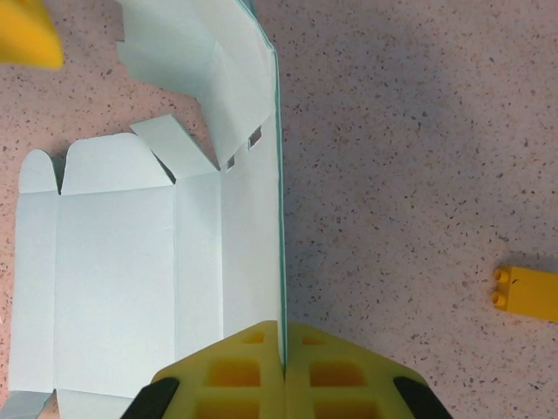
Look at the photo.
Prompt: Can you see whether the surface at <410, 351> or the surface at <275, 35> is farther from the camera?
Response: the surface at <275, 35>

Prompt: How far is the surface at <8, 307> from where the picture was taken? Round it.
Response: 26 cm

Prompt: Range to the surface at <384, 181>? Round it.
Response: 26 cm

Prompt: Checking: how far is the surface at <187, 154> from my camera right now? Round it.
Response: 24 cm

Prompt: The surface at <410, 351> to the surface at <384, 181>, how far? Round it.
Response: 12 cm

